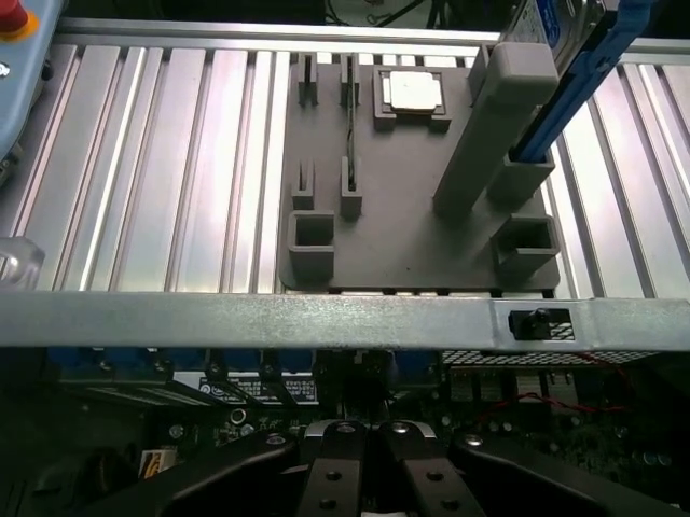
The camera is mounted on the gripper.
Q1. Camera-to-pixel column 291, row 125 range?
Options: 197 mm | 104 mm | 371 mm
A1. 371 mm

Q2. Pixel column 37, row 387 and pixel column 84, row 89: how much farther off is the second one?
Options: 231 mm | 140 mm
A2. 231 mm

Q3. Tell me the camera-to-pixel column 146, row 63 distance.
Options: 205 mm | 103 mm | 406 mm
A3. 406 mm

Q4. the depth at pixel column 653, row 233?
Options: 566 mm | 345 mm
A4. 345 mm

